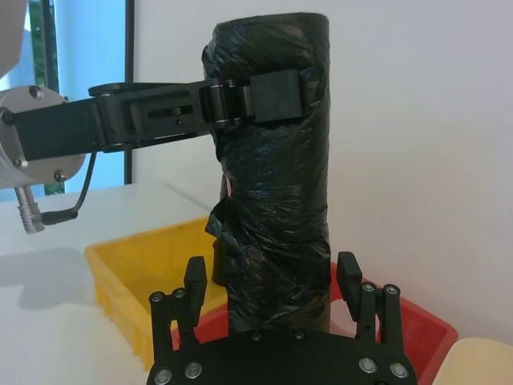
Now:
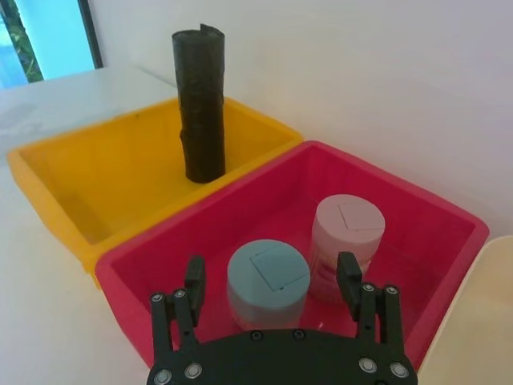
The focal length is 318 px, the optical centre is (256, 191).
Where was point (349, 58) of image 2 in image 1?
[345, 198]
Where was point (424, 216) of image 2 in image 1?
[408, 322]
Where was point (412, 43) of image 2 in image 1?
[389, 194]
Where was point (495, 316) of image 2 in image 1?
out of view
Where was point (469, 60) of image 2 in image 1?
[428, 209]
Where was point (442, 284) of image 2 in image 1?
[425, 371]
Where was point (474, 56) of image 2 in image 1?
[431, 207]
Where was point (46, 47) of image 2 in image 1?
hidden
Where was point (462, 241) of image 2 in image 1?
[439, 344]
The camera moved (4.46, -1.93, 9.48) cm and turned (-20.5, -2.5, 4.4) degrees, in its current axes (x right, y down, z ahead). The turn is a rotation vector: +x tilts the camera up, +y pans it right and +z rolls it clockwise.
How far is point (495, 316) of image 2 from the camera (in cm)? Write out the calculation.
Same point in image 1: out of view, so can't triangulate
Depth ≈ 25.9 cm
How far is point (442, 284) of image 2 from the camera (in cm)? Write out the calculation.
Same point in image 1: (425, 371)
Lens distortion: small
Corrected for the turn = (425, 371) rotated by (20.5, 2.5, -4.4) degrees = (431, 232)
Disparity in y = 232 - 284 = -52 px
Pixels from centre = 232 - 191 = 41 px
Depth = (focal length * move down - pixels from centre * move ahead) / disparity = (318 * (-1.93) - 41 * 9.48) / (-52) = (-613.74 - 388.68) / (-52) = -1002.42 / (-52) = 19.3 cm
